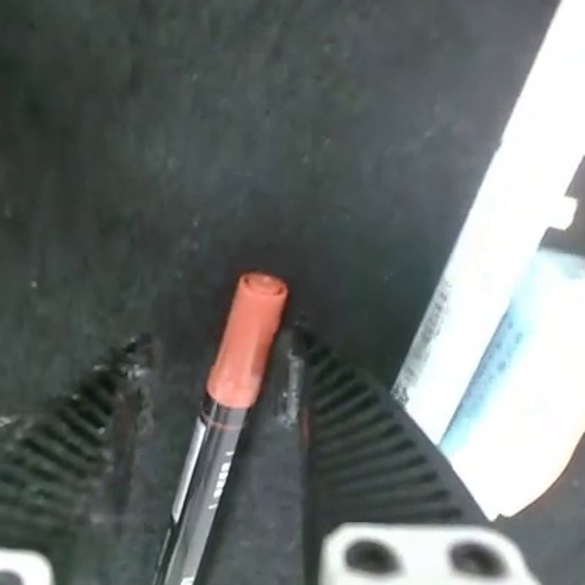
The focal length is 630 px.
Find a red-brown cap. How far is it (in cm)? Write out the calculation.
Pixel: (248, 325)
Edge pixels: (223, 332), (271, 347)
Apparent size = sqrt((271 - 223)^2 + (347 - 332)^2) = 50 px
True size ≈ 1.0 cm
Depth = focal length * true size / apparent size = 630 * 1.0 / 50 = 12.6 cm
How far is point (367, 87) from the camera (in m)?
0.11
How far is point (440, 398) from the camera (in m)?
0.13
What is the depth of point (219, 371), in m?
0.13
